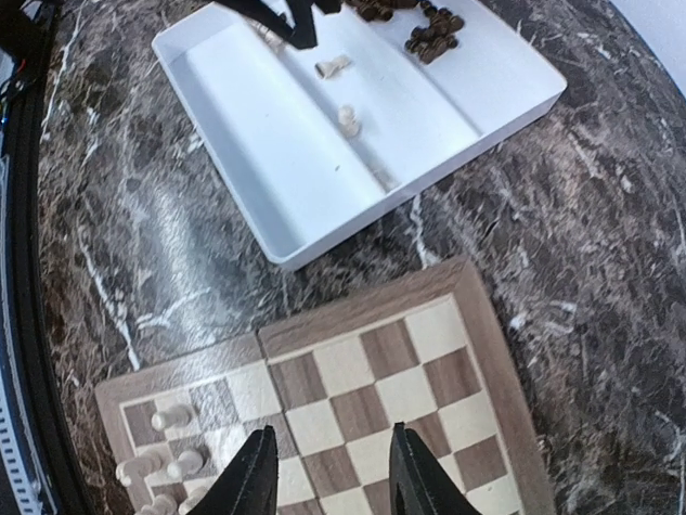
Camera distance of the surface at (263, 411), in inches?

8.4

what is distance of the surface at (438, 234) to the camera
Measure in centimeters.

25.7

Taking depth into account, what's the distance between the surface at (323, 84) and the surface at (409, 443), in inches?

11.1

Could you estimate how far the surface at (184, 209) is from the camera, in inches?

10.8

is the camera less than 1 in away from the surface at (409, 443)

No

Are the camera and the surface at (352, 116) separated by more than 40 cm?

No

